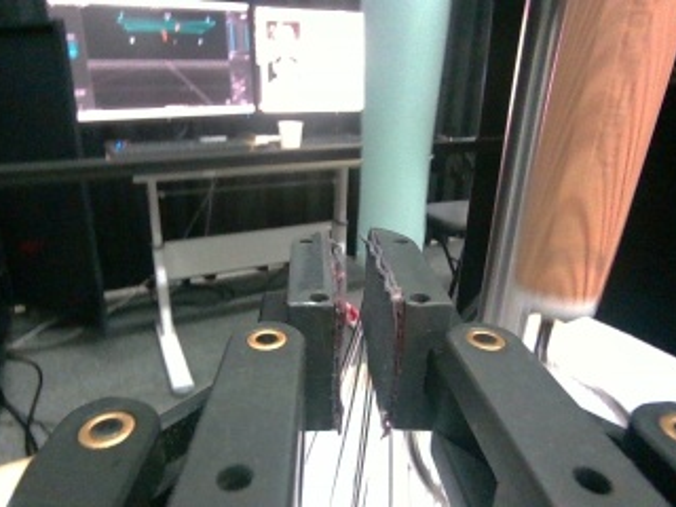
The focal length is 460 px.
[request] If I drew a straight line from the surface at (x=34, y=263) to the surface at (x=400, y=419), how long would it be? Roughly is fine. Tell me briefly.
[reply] ~1.9 meters
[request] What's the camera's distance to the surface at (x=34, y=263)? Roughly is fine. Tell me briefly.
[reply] 1.6 meters or so.
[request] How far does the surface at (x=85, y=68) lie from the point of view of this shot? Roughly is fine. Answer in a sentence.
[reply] It's roughly 1.3 meters from the lens.
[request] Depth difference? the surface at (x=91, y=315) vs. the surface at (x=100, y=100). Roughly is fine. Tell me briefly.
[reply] About 0.2 meters.
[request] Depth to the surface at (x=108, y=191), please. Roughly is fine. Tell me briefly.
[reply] Looks like 1.8 meters.
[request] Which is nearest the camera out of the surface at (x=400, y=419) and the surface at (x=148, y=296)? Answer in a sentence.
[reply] The surface at (x=400, y=419) is in front.
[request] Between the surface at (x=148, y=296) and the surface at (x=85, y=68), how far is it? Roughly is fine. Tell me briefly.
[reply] approx 1.0 meters
